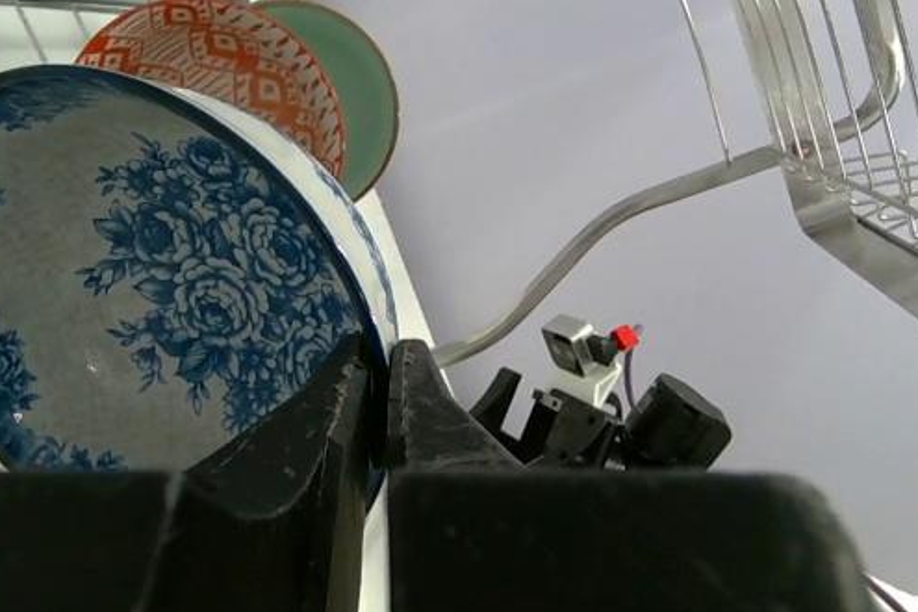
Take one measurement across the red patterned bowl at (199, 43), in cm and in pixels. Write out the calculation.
Real size ~ 9.7 cm
Edges: (120, 16), (341, 113)
Apparent size = sqrt((341 - 120)**2 + (113 - 16)**2) = 241 px
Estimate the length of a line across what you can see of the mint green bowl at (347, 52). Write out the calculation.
Real size ~ 9.8 cm
Edges: (306, 3), (385, 167)
Apparent size = sqrt((385 - 306)**2 + (167 - 3)**2) = 182 px
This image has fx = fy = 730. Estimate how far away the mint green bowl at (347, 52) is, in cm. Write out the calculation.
Depth = focal length * real size / apparent size = 730 * 9.8 / 182 = 39.3 cm
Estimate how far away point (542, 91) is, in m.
0.85
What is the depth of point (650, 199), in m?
0.44
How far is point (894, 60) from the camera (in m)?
0.38
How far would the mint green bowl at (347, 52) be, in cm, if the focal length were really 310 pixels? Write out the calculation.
Depth = focal length * real size / apparent size = 310 * 9.8 / 182 = 16.7 cm
